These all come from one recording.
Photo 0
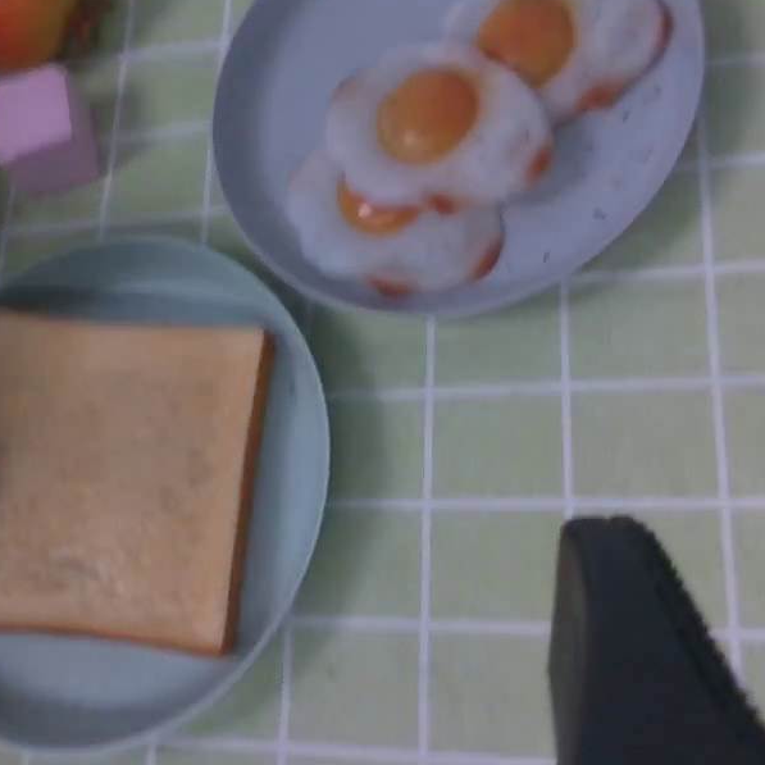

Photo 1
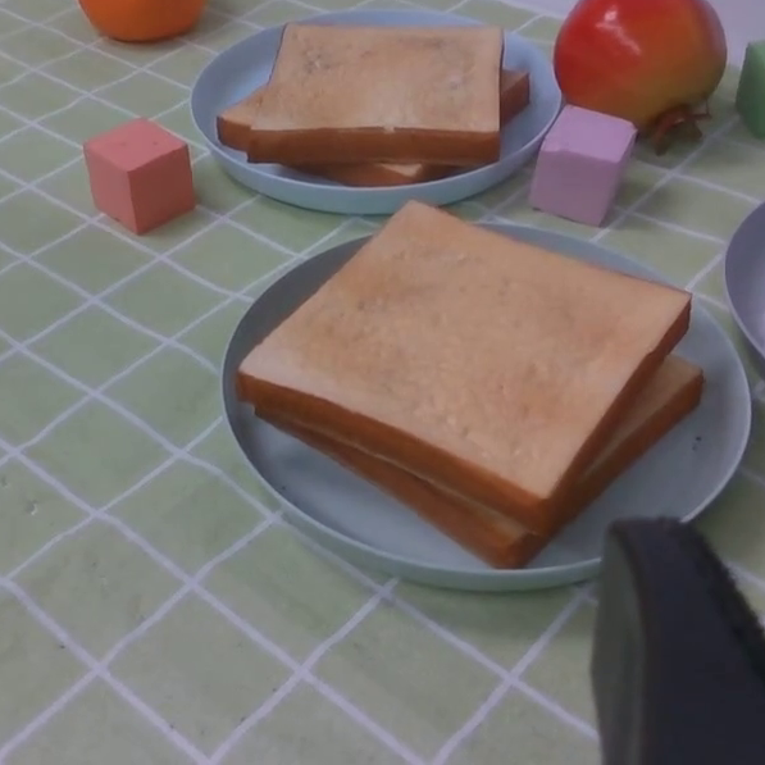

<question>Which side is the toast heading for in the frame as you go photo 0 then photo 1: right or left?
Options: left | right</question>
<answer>right</answer>
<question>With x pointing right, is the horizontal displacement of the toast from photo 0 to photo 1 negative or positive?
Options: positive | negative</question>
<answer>positive</answer>
